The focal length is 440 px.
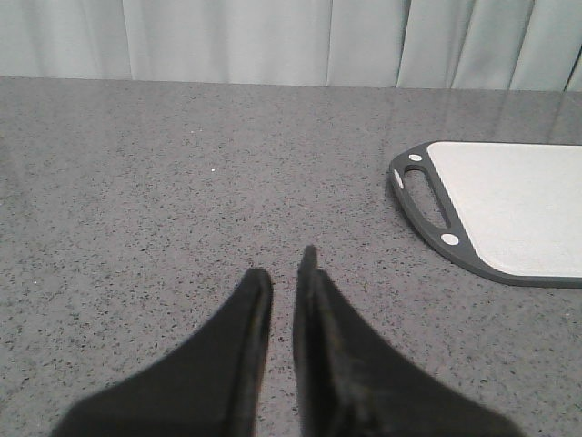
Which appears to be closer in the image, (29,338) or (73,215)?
(29,338)

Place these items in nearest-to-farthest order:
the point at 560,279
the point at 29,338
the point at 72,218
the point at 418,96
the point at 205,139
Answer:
1. the point at 29,338
2. the point at 560,279
3. the point at 72,218
4. the point at 205,139
5. the point at 418,96

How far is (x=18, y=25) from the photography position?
26.56 inches

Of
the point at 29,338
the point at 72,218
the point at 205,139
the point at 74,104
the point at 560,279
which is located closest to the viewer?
the point at 29,338

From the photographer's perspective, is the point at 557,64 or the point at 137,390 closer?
the point at 137,390

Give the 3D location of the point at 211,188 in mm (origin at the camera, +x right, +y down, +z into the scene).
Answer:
(-86, -11, 476)

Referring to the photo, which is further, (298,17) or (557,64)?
(557,64)

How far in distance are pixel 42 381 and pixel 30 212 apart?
0.20 meters

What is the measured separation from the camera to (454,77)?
749 millimetres

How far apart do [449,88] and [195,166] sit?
46.8 cm

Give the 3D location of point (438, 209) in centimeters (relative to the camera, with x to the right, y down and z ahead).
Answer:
(15.1, 1.2, 45.8)

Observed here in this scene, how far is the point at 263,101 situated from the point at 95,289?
0.41 m

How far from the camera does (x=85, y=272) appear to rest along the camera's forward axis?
368 mm

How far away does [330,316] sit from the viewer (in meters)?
0.09

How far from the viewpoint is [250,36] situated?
0.70 m

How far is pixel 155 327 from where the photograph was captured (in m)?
0.32

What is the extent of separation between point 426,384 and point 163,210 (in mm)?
400

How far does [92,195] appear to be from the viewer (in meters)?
0.46

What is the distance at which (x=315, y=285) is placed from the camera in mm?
107

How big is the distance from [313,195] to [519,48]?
494mm

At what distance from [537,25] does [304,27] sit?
365 millimetres

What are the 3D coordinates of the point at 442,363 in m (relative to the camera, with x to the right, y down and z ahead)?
(0.102, 0.112, 0.305)

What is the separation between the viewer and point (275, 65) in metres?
0.73
